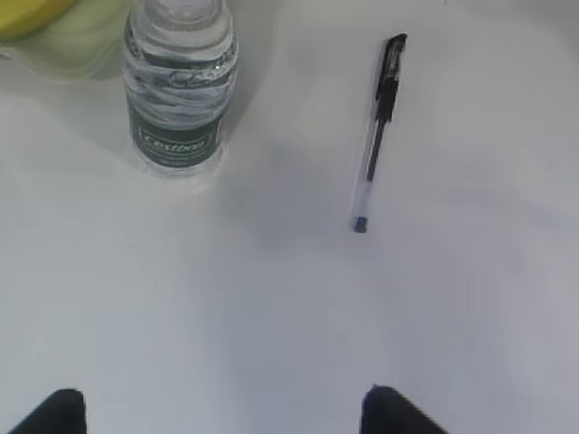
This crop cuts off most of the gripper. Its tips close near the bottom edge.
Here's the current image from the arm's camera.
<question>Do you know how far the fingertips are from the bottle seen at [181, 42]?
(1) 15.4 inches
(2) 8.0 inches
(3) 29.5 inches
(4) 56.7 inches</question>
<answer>2</answer>
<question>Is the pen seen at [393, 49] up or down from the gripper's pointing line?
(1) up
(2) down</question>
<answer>1</answer>
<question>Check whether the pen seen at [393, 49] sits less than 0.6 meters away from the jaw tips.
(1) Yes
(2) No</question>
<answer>1</answer>
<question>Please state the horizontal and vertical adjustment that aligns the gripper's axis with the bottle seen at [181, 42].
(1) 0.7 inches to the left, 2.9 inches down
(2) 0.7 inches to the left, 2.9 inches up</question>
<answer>2</answer>
